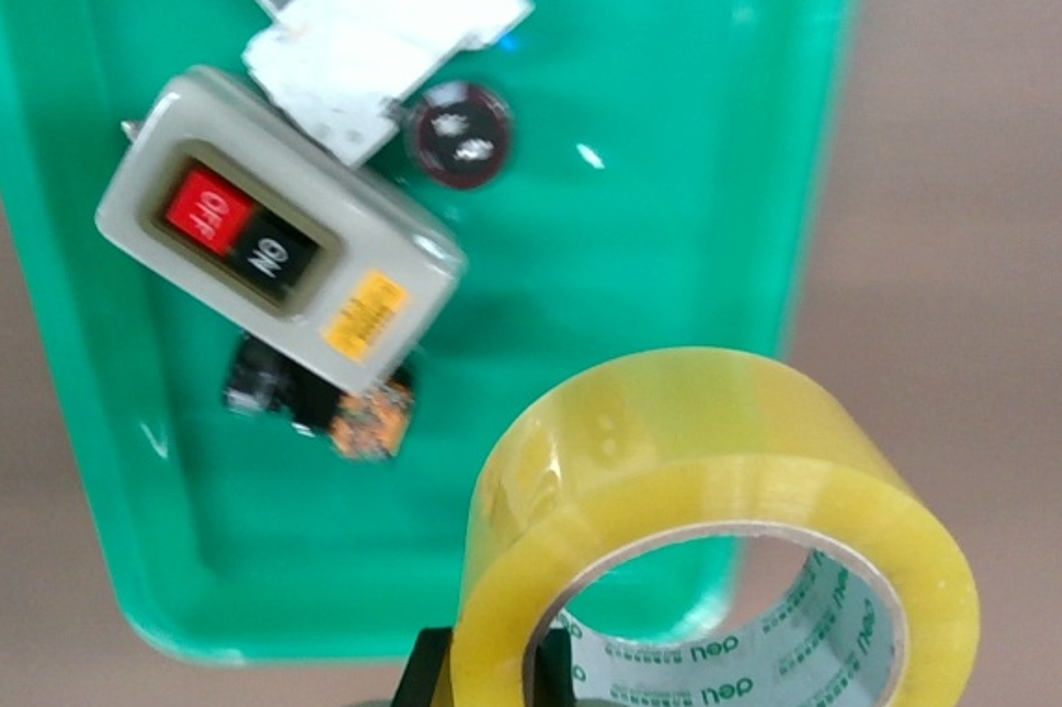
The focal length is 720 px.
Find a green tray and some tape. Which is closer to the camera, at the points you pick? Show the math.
Green tray: at (668, 73), depth ≈ 24.4 cm
Tape: at (659, 449), depth ≈ 12.8 cm
Depths: 12.8 < 24.4
Closer: tape
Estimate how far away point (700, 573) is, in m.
0.32
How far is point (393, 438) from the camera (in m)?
0.27
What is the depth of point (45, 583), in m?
0.33
